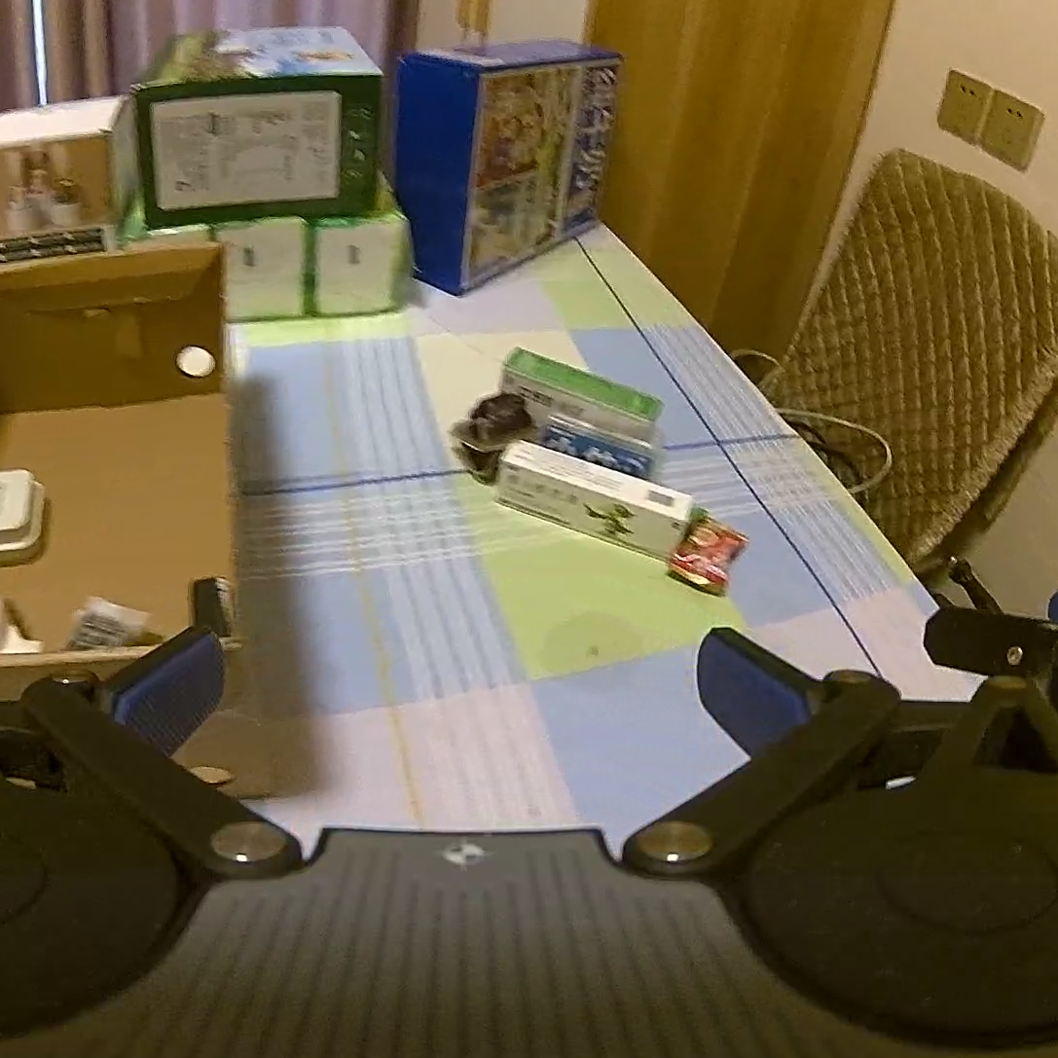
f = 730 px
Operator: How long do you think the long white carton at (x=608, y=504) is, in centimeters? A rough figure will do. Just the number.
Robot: 13
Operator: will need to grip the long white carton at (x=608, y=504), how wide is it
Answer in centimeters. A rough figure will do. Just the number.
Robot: 4
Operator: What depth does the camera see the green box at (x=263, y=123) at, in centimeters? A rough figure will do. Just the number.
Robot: 52
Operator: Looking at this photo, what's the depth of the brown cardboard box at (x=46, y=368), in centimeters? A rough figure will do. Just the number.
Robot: 49
